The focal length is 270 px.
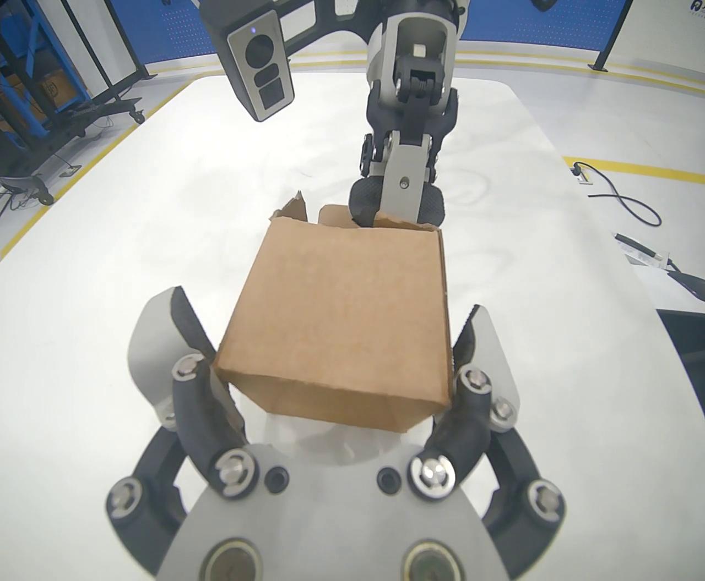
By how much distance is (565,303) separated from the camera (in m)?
0.189

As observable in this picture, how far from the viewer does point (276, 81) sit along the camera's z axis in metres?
0.162

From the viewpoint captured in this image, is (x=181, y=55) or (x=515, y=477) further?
(x=181, y=55)

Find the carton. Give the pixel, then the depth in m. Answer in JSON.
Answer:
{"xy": [342, 309], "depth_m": 0.098}

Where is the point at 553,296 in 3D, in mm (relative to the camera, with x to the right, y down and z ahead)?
(164, 1, 193)

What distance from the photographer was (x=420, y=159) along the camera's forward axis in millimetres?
139

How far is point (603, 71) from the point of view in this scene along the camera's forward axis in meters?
2.087

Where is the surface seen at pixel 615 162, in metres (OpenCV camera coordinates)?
(1.481, -0.707, 1.274)

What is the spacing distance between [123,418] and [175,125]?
418mm

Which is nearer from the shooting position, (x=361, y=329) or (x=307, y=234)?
(x=361, y=329)

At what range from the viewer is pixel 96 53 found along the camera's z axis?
7.107 feet

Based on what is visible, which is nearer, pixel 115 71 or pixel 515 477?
pixel 515 477

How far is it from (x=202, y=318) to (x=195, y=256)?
0.067m

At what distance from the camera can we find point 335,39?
2.320m

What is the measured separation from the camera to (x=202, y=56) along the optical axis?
2525mm

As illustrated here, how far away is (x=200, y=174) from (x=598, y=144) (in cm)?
210.2

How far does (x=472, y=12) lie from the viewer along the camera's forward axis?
2.003m

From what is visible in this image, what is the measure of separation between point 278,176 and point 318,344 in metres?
0.258
